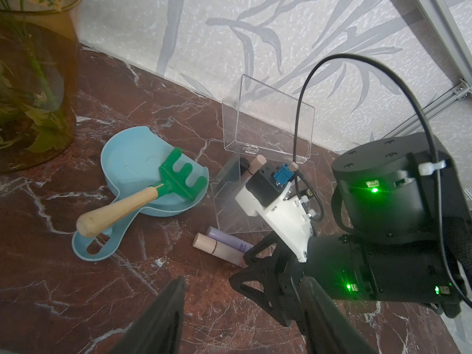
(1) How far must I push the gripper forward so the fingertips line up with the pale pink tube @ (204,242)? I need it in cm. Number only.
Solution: 14.1
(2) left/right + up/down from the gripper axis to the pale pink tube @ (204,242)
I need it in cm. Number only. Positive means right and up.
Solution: (-5.0, -11.0)
